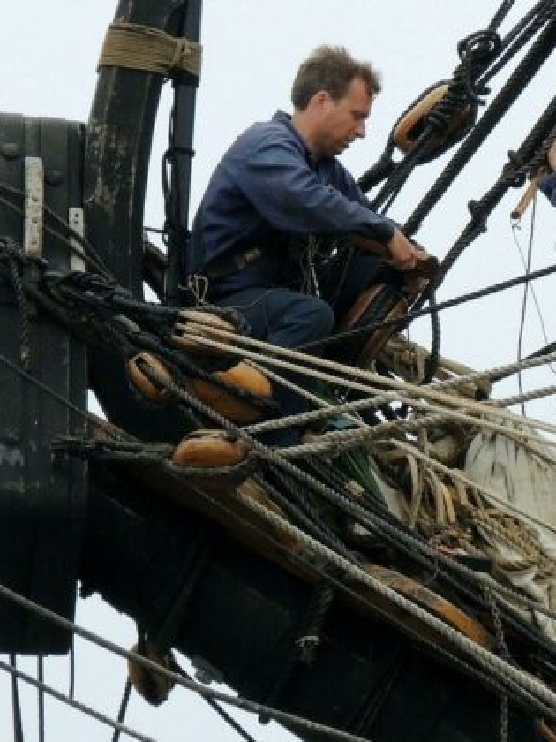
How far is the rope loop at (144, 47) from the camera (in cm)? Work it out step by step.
Edge pixels: (102, 43), (202, 57)
True size ≈ 30.0 cm
Apparent size = √((202 - 102)² + (57 - 43)²) = 101 px
Focal length ≈ 6220 px
Depth = focal length · true size / apparent size = 6220 · 30.0 / 101 = 1847.5 cm
